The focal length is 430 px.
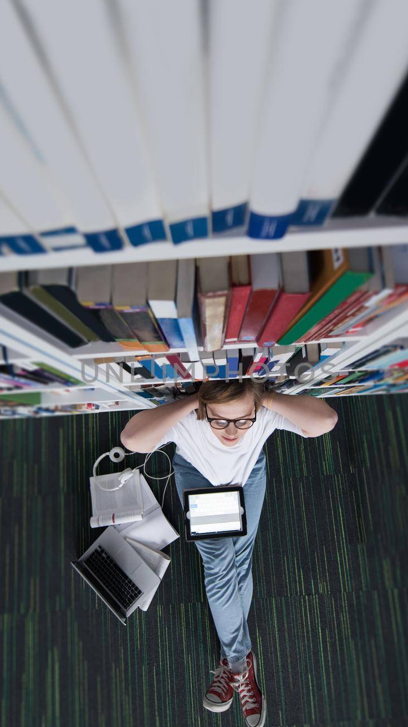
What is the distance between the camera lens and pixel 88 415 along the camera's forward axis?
7.82ft

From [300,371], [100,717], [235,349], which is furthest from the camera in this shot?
[100,717]

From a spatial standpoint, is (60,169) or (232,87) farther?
(60,169)

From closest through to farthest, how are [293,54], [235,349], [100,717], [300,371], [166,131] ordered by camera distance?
[293,54], [166,131], [235,349], [300,371], [100,717]

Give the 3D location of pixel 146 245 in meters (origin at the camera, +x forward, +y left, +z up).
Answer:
(0.60, 0.08, 0.16)

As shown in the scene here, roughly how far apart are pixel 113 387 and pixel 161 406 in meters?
0.31

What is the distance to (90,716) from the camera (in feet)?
6.56

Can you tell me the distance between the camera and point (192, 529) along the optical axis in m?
1.75

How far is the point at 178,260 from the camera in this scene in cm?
74

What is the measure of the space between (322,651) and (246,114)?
2.39 metres

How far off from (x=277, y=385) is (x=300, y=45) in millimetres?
1634

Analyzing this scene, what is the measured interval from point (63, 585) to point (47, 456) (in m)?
0.66

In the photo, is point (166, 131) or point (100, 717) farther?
point (100, 717)

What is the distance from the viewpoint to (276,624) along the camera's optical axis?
210 centimetres

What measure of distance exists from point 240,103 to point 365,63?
0.11m

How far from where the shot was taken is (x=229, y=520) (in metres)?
1.77

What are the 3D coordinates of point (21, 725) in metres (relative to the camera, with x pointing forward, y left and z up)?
(2.00, 0.86, -1.71)

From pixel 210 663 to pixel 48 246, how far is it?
7.14 feet

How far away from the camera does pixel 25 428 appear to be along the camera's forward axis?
2364 millimetres

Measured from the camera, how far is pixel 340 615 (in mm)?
2106

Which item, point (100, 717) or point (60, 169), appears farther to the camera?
point (100, 717)

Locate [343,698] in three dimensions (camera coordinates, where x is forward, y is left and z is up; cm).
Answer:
(200, -66, -159)

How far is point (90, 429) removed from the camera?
2.36 m
